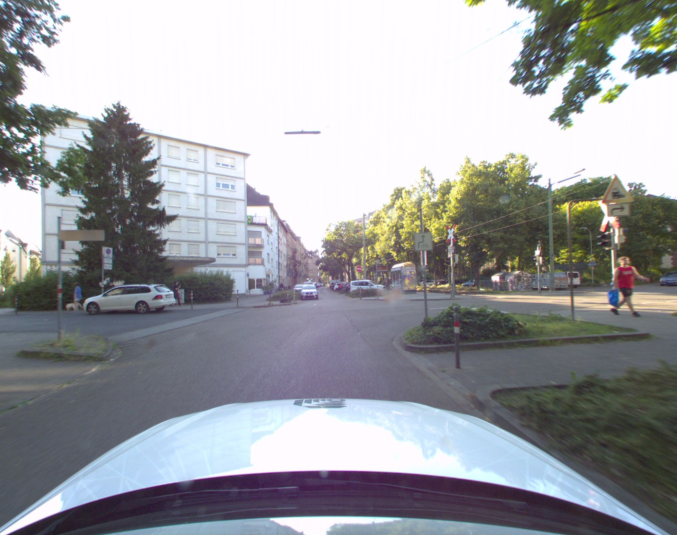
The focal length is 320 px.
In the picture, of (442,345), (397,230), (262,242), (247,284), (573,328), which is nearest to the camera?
(442,345)

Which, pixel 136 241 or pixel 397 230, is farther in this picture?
pixel 397 230

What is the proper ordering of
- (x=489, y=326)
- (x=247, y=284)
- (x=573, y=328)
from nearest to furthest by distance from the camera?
(x=489, y=326)
(x=573, y=328)
(x=247, y=284)

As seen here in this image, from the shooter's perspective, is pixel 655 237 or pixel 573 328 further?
pixel 655 237

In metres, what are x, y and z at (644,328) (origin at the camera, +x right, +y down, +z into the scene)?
(7.02, 1.42, 7.87)

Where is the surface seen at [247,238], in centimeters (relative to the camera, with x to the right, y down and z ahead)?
(-1237, -391, 4187)

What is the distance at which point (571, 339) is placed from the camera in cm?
686

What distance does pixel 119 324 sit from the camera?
11657mm

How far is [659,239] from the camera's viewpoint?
46.7 m

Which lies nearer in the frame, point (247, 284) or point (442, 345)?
point (442, 345)

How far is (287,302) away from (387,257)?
52.9 meters

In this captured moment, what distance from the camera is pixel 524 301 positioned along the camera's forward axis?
17.4 m

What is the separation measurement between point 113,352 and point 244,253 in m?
35.5

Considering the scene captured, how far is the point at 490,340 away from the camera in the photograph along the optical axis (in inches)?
272

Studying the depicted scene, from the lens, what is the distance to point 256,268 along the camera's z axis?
44.9 meters

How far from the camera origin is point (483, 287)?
39.4m

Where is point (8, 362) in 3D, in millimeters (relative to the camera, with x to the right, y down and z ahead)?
(-6553, 1846, 5721)

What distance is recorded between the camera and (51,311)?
18.7 meters

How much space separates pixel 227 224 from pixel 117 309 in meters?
26.8

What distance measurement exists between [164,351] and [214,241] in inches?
1362

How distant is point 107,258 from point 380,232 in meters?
52.9

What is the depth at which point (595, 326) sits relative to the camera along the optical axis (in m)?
8.03

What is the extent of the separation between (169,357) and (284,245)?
233 ft
